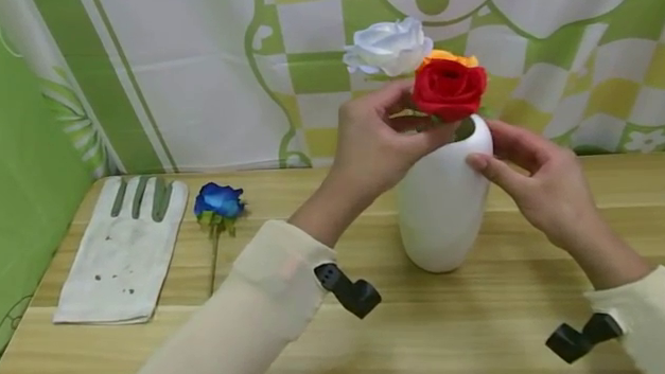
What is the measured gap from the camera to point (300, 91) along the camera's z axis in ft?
2.11

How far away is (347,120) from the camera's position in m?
0.41

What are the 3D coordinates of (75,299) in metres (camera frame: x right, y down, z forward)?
(-0.325, 0.157, 0.658)

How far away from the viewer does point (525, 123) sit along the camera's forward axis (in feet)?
2.27

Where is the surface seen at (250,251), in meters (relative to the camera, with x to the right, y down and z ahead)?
(-0.064, 0.055, 0.403)

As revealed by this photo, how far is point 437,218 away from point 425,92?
7.45 inches

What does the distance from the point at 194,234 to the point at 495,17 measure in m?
0.49

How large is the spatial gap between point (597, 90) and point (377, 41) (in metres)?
0.39

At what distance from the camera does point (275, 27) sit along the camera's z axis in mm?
564

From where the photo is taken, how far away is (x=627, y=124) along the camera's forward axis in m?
0.71

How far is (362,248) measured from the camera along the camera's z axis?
67.1cm

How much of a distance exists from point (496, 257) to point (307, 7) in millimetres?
399

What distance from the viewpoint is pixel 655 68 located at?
633mm

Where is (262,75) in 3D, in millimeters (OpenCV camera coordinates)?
(-89, -157, 633)

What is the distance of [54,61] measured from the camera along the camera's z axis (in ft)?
2.17

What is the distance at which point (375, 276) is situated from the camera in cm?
64.1

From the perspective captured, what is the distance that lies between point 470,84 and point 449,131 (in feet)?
0.18
